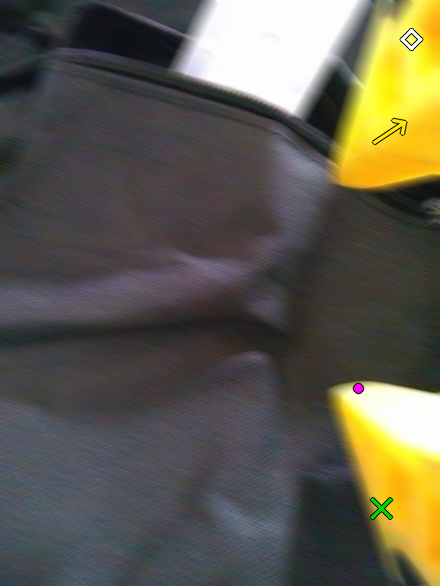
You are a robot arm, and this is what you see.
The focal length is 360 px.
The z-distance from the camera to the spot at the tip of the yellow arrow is 60 mm.
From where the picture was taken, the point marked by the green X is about 69 mm away.
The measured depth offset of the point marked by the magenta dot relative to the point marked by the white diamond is 34 mm.
